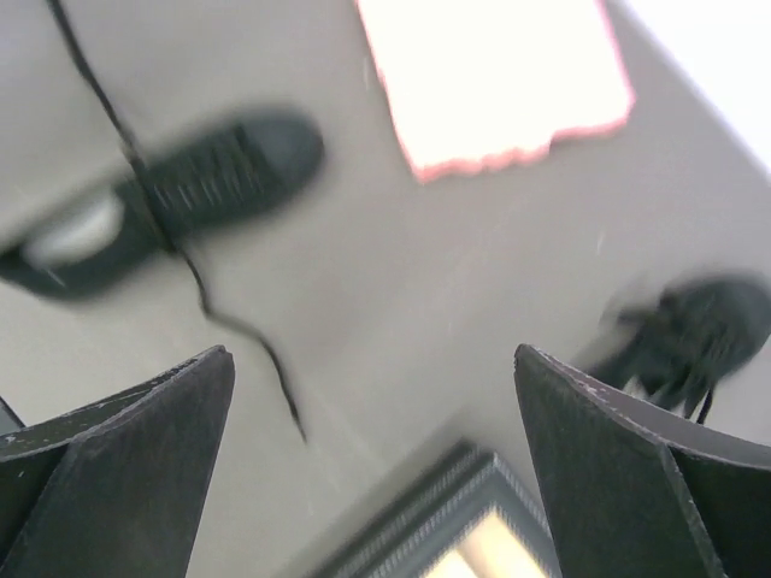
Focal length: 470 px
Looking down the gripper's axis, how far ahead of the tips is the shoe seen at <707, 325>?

Ignoring sideways offset, the shoe seen at <707, 325> is ahead of the fingertips along the tool axis by 16.8 cm.

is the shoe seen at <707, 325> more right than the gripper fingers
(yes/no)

yes

